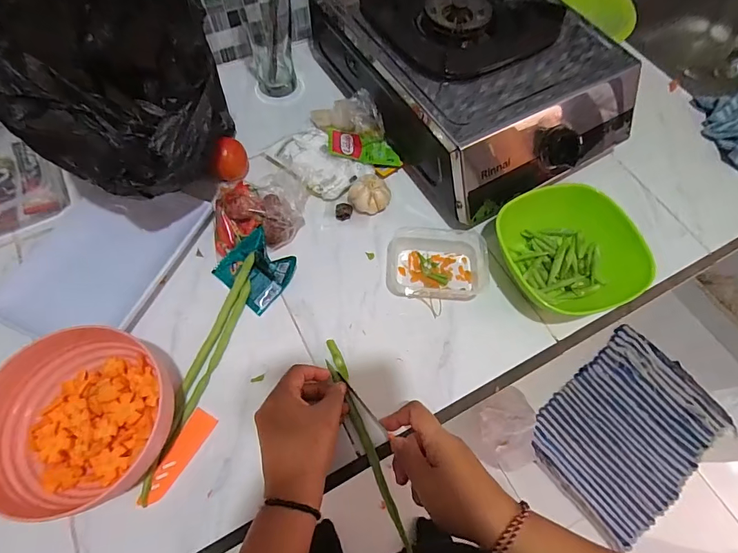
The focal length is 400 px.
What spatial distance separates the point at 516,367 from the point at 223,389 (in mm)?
307

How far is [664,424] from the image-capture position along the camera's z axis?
1178 mm

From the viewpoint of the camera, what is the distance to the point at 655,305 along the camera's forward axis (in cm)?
142.4

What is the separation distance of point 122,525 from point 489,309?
0.408 metres

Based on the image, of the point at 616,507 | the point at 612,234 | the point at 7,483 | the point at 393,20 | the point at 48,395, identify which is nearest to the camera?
the point at 7,483

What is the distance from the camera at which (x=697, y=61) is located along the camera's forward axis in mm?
868

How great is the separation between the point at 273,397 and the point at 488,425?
70.9 cm

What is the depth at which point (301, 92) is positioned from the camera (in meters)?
0.603

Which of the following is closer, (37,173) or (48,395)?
(48,395)

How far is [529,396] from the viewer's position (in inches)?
46.89

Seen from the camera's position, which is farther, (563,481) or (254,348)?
(563,481)

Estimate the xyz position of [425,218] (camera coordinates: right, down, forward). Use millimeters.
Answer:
(71, -73, 510)

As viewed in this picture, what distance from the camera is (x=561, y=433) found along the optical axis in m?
1.168

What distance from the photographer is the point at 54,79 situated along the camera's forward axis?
38.0 centimetres

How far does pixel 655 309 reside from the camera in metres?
1.432

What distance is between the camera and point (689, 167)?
541mm

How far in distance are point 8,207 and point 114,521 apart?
39.0 centimetres

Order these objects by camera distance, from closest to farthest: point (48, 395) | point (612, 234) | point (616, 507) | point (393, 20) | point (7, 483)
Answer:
point (7, 483) → point (48, 395) → point (612, 234) → point (393, 20) → point (616, 507)

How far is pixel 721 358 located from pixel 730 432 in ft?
0.783

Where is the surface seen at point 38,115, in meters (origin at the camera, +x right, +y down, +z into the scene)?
(-0.274, -0.133, 0.334)

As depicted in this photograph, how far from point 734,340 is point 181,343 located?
1.599 metres

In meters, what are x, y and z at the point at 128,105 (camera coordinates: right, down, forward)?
(-0.303, -0.216, 0.509)

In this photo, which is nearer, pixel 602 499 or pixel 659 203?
pixel 659 203
